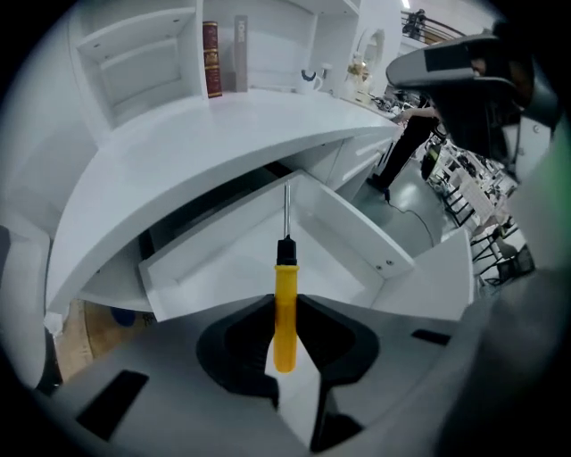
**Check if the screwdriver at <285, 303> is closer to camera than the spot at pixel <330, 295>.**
Yes.

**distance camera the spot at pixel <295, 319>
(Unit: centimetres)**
9.4 centimetres.

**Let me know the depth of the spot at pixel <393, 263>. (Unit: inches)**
8.7 inches.

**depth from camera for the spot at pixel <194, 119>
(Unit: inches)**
5.4 inches.

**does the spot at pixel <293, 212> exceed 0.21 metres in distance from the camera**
Yes.

